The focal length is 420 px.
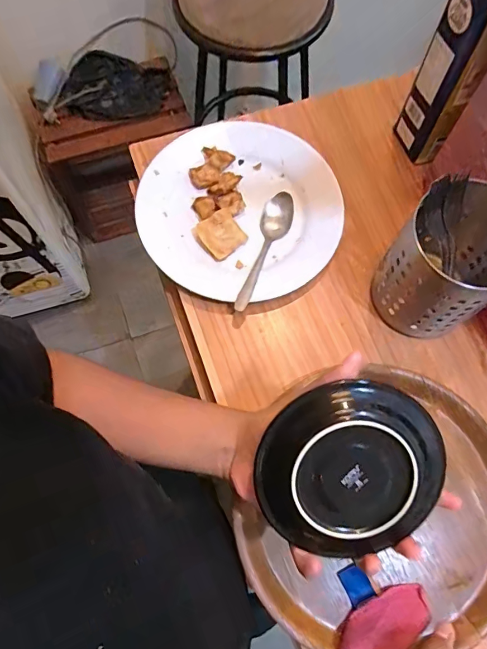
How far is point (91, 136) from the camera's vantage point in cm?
139.1

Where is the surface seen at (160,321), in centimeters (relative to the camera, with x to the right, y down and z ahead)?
(-30.3, -0.2, 156.3)

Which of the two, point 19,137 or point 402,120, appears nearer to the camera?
point 402,120

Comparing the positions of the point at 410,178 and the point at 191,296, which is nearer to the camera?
the point at 191,296

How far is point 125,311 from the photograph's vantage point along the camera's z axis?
61.65 inches

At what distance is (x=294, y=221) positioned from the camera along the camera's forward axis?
54.7 centimetres

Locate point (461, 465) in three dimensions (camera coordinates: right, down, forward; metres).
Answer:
(0.235, 0.154, 0.437)

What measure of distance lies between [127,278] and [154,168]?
109.6 centimetres

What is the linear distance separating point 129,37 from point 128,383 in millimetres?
1378

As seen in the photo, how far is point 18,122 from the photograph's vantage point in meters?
1.485

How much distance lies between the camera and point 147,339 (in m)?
1.541

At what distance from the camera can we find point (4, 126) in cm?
149.6

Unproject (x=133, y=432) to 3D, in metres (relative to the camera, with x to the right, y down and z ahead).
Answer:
(-0.096, 0.096, 0.361)

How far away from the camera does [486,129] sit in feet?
1.503

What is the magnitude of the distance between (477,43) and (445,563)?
1.721ft

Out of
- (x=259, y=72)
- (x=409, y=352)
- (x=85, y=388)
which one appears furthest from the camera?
(x=259, y=72)

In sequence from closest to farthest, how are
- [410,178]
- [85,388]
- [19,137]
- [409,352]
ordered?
1. [85,388]
2. [409,352]
3. [410,178]
4. [19,137]

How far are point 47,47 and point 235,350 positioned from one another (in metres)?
1.198

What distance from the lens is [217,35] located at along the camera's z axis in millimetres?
1053

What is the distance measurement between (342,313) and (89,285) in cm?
126.8

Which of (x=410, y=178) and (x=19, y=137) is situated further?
(x=19, y=137)

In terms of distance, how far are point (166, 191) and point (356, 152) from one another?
262 mm

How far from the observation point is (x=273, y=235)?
54.4 cm
